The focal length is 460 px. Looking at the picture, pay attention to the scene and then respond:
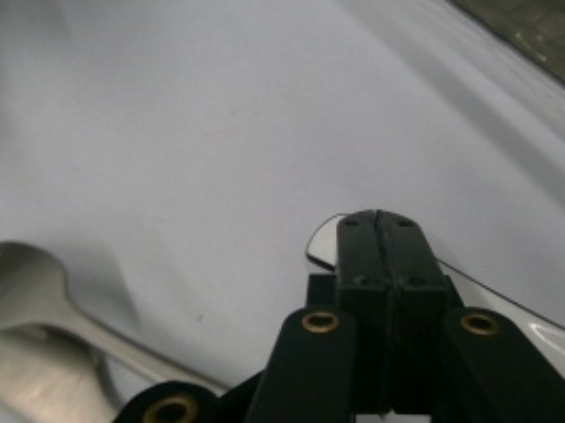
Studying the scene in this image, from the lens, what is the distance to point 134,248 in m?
0.14

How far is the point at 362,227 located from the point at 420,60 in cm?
8.9

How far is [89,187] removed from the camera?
0.16 m

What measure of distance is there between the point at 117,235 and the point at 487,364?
0.393 feet

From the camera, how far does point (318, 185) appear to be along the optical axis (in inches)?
5.54

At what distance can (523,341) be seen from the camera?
63 millimetres

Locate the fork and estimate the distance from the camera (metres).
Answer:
[7,276], 0.125 metres

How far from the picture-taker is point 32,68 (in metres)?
0.20

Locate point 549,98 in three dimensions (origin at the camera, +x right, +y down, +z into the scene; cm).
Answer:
(8.4, -3.6, 13.7)

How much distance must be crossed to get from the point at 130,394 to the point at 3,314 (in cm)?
3.6

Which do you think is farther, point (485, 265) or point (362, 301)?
point (485, 265)

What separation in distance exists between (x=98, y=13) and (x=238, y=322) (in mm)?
163

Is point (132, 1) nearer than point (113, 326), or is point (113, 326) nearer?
point (113, 326)

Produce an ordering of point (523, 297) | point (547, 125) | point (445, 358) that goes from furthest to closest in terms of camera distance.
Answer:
point (547, 125)
point (523, 297)
point (445, 358)

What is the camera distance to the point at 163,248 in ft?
0.47

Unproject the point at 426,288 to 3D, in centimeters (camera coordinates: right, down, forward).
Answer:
(2.4, 1.3, 7.3)

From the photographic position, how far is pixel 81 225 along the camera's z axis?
154mm

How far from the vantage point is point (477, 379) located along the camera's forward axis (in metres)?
0.06
